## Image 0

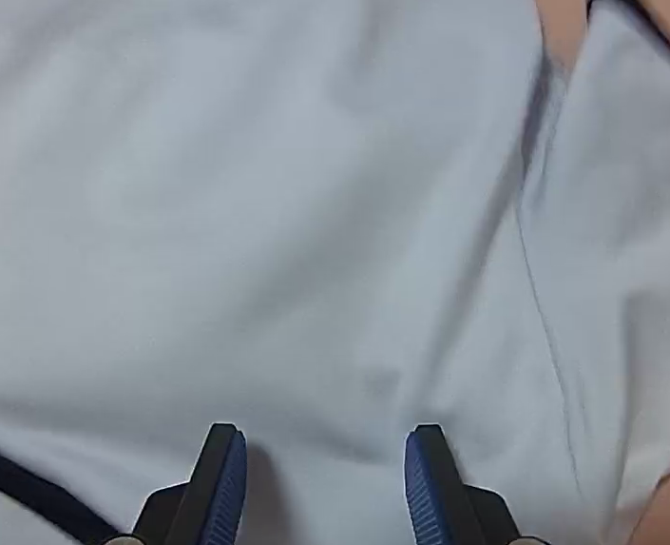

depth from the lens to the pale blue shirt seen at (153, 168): 7.0 in
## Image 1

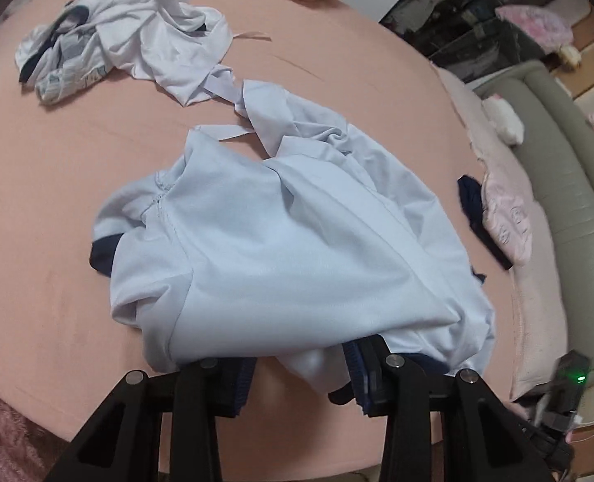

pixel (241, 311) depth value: 3.3 in
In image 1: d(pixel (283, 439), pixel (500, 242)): 20.2 in
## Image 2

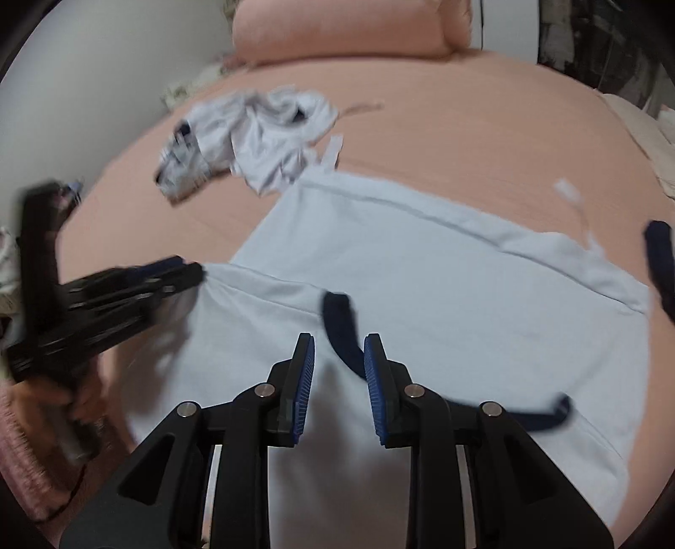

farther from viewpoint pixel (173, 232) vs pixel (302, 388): pixel (173, 232)
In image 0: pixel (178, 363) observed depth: 5.7 in
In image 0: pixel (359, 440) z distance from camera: 5.5 in
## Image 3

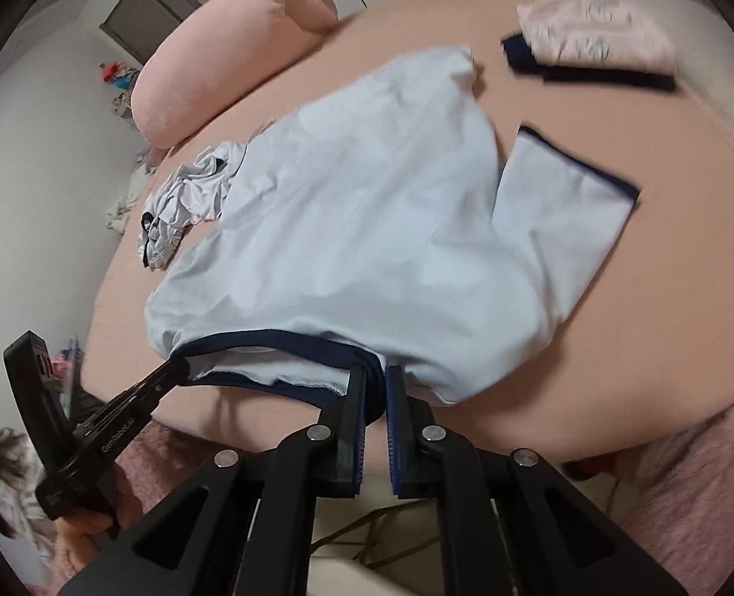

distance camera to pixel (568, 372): 6.1 in
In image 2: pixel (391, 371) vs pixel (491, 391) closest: pixel (391, 371)
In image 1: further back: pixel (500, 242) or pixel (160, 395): pixel (500, 242)
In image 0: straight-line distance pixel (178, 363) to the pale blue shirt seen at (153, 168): 2.6 in
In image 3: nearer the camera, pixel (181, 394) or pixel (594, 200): pixel (594, 200)
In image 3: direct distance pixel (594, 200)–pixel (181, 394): 16.8 in
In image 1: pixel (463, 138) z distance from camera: 24.0 in
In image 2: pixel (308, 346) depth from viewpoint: 4.2 in
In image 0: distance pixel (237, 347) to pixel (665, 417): 4.6 in
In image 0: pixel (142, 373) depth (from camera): 5.7 in
